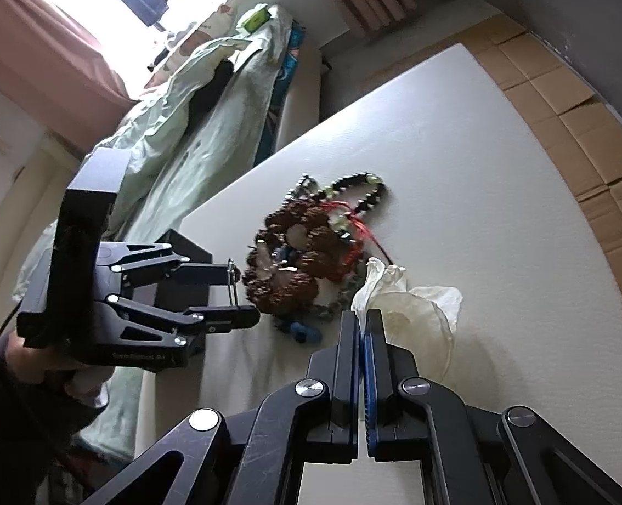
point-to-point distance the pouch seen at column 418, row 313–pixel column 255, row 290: 0.13 m
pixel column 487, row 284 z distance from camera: 0.15 m
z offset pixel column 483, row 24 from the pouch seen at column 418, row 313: 0.82 m
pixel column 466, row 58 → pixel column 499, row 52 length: 0.89 m
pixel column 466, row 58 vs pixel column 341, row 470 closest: pixel column 341, row 470
